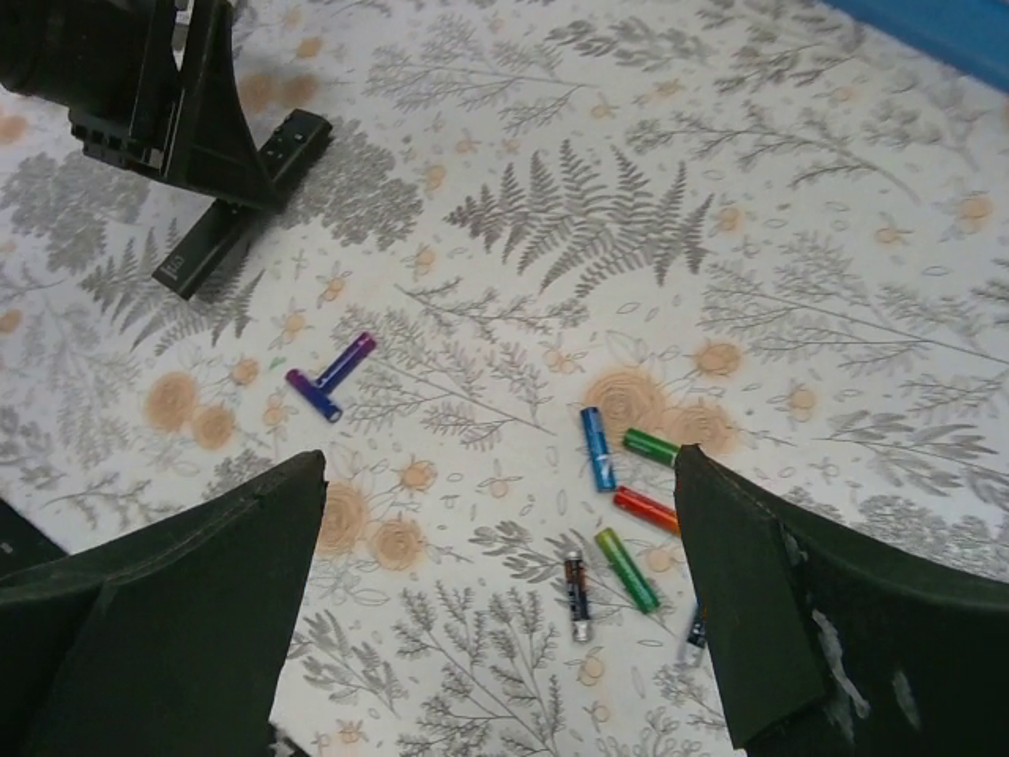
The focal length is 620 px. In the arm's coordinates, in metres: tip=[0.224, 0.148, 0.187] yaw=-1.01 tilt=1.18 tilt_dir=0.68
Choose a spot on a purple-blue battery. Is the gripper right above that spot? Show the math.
Purple-blue battery: at (601, 458)
Spot straight below the gripper: (598, 521)
Offset right in the image ≈ 0.004 m
Offset up in the image ≈ 0.031 m
Image right, in the arm's axes = (cos(yaw), sin(yaw)) = (cos(-1.01), sin(-1.01)) = (0.532, -0.847)
Image up, in the arm's axes = (-sin(yaw), cos(yaw)) = (0.847, 0.532)
Move = offset right * image right + offset up * image up = 0.004 * (0.532, -0.847) + 0.031 * (0.847, 0.532) = (0.028, 0.013) m
Goal = tip + move = (0.224, 0.148) + (0.028, 0.013) = (0.252, 0.161) m
Distance to move = sqrt(0.028^2 + 0.013^2) = 0.031 m
Lined up (within 0.02 m)? 0.031 >= 0.02, so no
